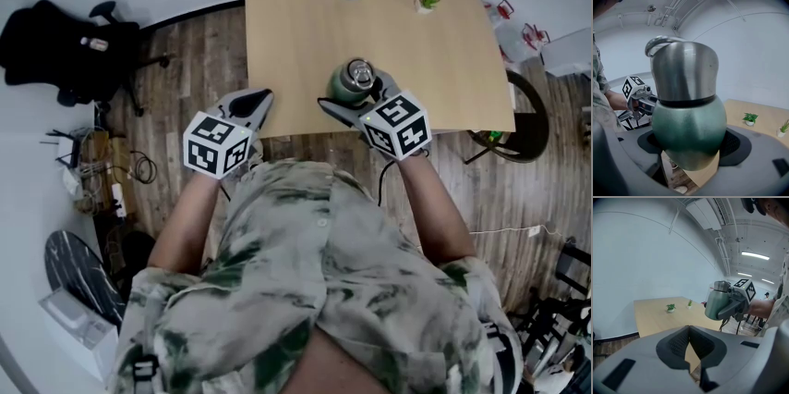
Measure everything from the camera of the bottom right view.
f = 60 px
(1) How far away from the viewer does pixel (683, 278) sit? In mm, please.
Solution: 1439 mm.
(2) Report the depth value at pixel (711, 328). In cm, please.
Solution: 47.1 cm.
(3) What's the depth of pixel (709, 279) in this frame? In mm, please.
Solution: 2681 mm.
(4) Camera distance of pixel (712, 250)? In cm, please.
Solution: 223.5 cm.
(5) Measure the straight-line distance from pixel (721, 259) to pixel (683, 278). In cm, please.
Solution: 399.9 cm.
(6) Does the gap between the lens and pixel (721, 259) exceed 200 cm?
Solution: Yes.
